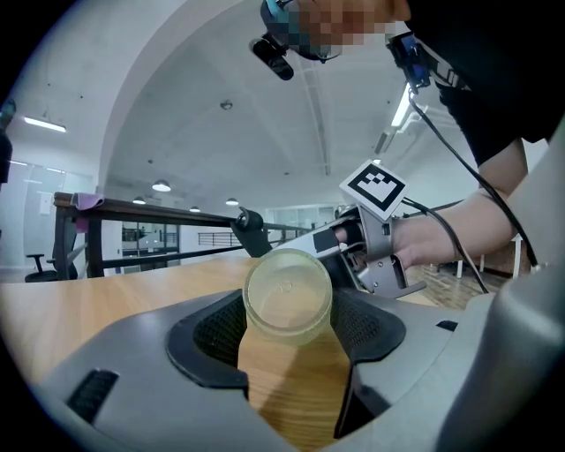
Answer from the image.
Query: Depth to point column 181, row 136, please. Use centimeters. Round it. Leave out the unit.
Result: 242
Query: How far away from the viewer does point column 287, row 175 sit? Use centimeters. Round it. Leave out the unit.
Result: 550
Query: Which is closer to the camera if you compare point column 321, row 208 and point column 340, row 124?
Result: point column 340, row 124
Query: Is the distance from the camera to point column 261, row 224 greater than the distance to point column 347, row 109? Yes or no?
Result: no
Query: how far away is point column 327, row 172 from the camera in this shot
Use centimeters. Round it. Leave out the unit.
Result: 516
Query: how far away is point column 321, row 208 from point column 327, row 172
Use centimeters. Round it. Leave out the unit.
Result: 162
